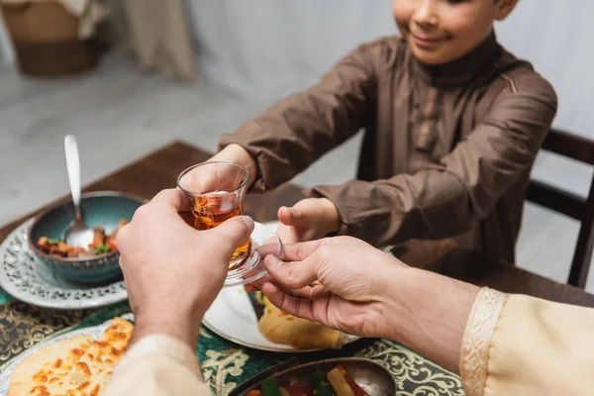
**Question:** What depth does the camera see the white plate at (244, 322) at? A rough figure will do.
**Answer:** around 1.1 meters

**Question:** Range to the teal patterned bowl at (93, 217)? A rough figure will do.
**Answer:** around 1.2 meters

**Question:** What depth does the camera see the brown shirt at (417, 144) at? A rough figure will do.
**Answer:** around 1.3 meters

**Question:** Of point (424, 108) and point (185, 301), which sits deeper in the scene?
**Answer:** point (424, 108)

